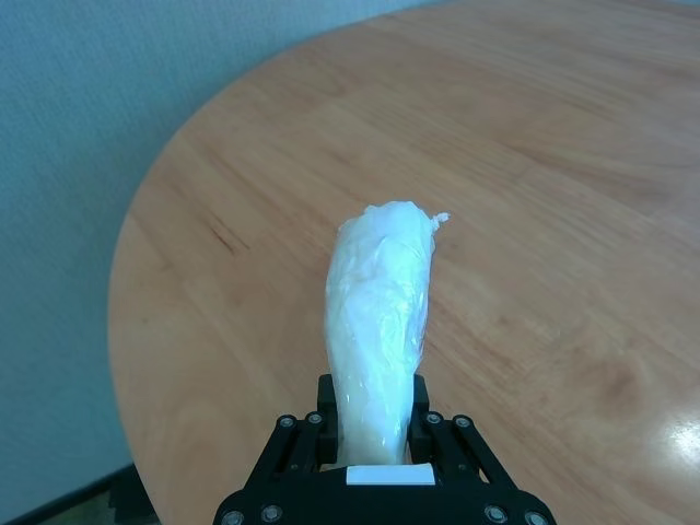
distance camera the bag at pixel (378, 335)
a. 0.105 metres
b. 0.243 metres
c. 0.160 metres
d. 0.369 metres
c
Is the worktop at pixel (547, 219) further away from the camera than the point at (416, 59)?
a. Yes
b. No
b
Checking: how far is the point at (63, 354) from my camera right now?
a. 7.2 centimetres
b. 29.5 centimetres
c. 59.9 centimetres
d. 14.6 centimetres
c
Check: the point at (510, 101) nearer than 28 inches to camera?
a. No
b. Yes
b
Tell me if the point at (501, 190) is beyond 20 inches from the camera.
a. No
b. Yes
a
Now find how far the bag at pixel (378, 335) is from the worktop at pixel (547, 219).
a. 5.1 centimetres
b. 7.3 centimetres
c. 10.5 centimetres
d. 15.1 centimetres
d
